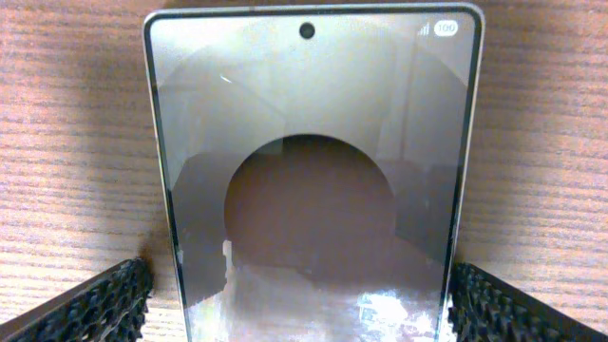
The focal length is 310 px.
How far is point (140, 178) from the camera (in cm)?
9.0
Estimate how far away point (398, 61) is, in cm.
7.1
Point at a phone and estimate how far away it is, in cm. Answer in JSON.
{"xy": [313, 96], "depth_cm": 7.3}
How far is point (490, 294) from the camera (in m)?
0.076
